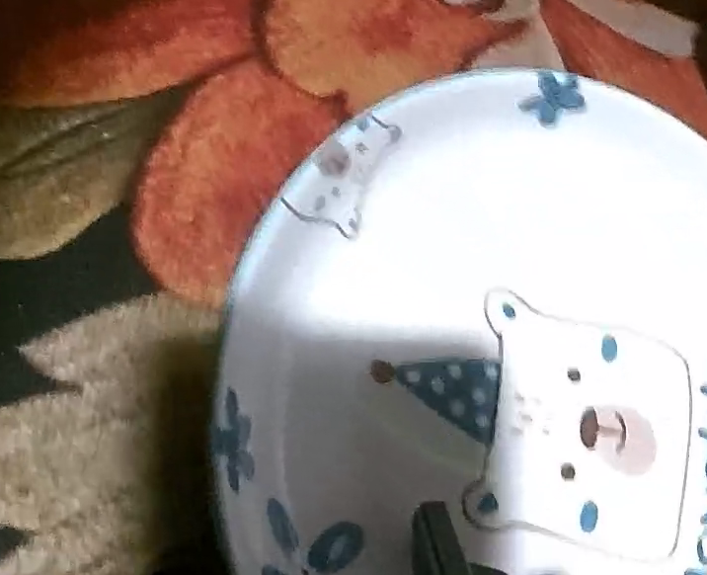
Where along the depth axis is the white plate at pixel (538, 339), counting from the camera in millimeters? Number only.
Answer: 153
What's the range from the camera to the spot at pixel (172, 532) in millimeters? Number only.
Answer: 124
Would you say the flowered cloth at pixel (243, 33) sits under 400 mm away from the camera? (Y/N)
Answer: Y
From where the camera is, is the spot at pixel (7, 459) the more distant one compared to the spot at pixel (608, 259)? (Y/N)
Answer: N
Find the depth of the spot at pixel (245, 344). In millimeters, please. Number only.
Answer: 113
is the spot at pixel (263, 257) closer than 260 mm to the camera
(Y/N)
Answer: Y
